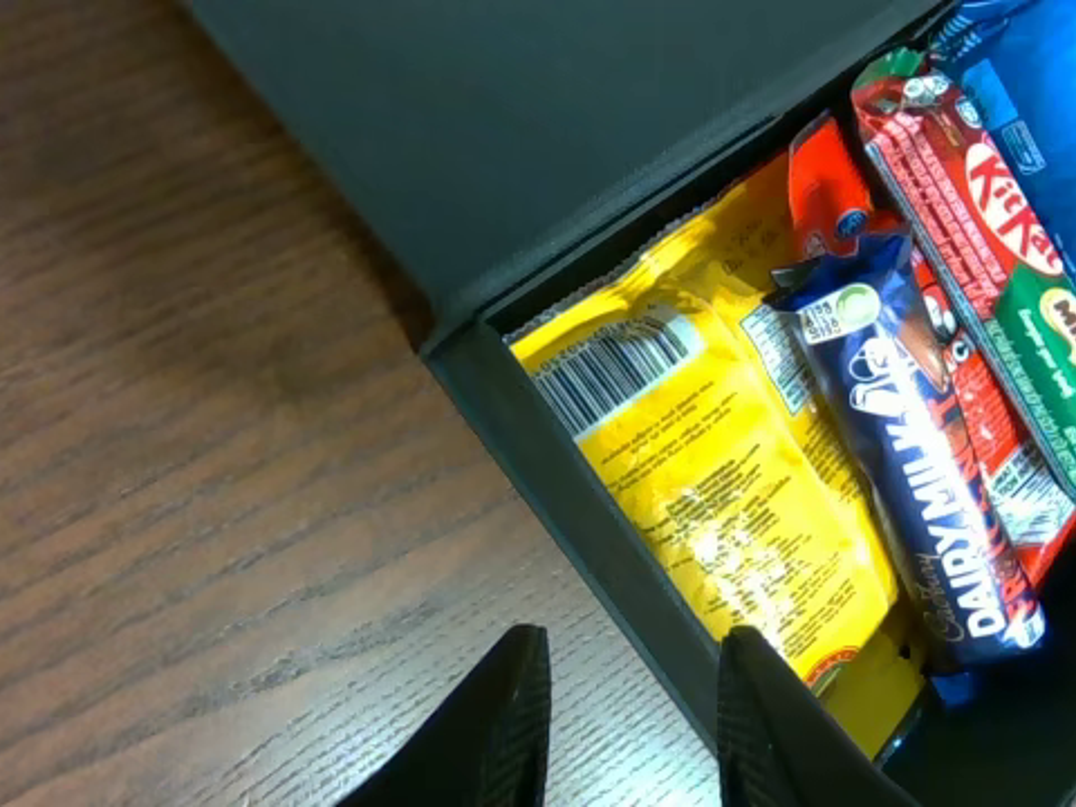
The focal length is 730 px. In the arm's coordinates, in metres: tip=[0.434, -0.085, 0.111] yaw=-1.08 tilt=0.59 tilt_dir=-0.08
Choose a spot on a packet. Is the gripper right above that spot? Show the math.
Packet: at (1034, 54)
Spot straight below the gripper: (481, 533)
Gap right in the image ≈ 0.122 m
Gap up in the image ≈ 0.124 m
Image right, in the arm's axes = (cos(yaw), sin(yaw)) = (cos(-1.08), sin(-1.08)) = (0.471, -0.882)
Image up, in the arm's axes = (-sin(yaw), cos(yaw)) = (0.882, 0.471)
Move = gap right × image right + gap up × image up = 0.122 × (0.471, -0.882) + 0.124 × (0.882, 0.471) = (0.167, -0.049) m
New position = tip + move = (0.434, -0.085) + (0.167, -0.049) = (0.601, -0.134) m
Length of the move = √(0.167² + (-0.049)²) = 0.174 m
Lined up (within 0.02 m)? 0.174 ≥ 0.02, so no
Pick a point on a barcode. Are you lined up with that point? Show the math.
Barcode: at (610, 368)
Spot straight below the gripper: (481, 533)
Gap right in the image ≈ 0.024 m
Gap up in the image ≈ 0.045 m
Image right, in the arm's axes = (cos(yaw), sin(yaw)) = (cos(-1.08), sin(-1.08)) = (0.471, -0.882)
Image up, in the arm's axes = (-sin(yaw), cos(yaw)) = (0.882, 0.471)
Move = gap right × image right + gap up × image up = 0.024 × (0.471, -0.882) + 0.045 × (0.882, 0.471) = (0.051, 0.000) m
New position = tip + move = (0.434, -0.085) + (0.051, 0.000) = (0.485, -0.085) m
Length of the move = √(0.051² + 0.000²) = 0.051 m
Lined up (within 0.02 m)? 0.051 ≥ 0.02, so no
